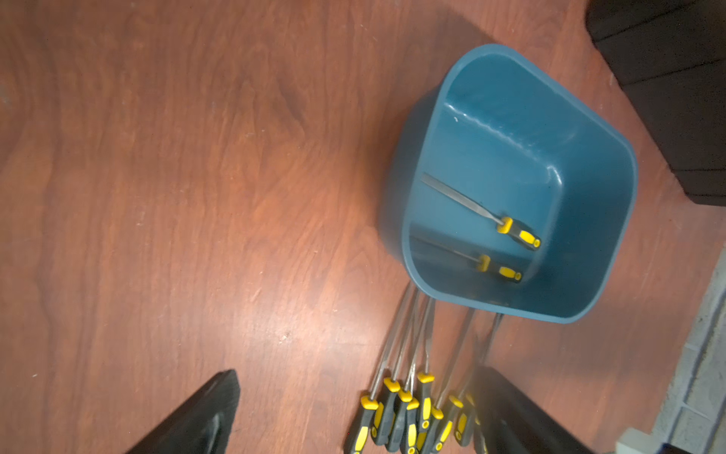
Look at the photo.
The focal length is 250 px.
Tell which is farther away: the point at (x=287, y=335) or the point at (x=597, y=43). the point at (x=597, y=43)
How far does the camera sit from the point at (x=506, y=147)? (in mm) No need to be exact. 264 millimetres
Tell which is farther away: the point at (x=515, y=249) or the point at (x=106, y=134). the point at (x=515, y=249)
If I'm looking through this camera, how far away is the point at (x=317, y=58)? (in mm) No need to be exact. 192 millimetres
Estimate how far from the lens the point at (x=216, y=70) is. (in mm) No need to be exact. 172 millimetres
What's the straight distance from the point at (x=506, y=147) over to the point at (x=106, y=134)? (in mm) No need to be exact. 329 millimetres
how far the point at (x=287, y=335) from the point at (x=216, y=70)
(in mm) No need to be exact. 194 millimetres
